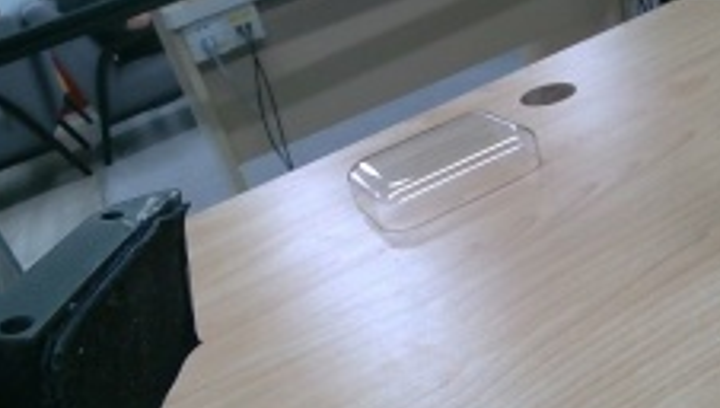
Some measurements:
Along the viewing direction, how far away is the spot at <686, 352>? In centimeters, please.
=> 30.2
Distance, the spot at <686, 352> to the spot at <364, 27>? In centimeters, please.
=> 133.8
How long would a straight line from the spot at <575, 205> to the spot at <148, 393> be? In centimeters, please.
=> 38.8
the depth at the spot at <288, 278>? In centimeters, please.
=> 48.1
